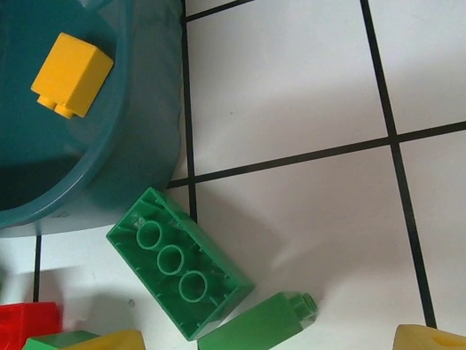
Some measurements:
Along the horizontal axis of the image, is the yellow lego at column 72, row 74 left or right of the upturned brick at column 178, row 263?
[A] right
[B] left
B

So in this shot, is the red lego at column 12, row 328 right or left of the upturned brick at column 178, row 263?
[A] right
[B] left
B

width of the yellow lego at column 72, row 74 more than 7 centimetres?
[A] No
[B] Yes
A

If you start at the yellow lego at column 72, row 74 and move toward the upturned brick at column 178, row 263 in the picture, do you go down or up?
[A] up
[B] down
B

